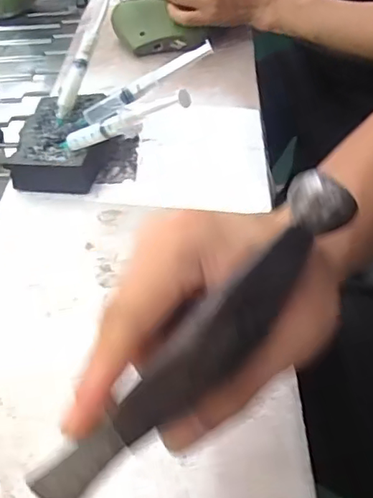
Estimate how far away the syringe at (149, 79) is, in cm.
51.6
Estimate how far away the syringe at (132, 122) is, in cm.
46.5
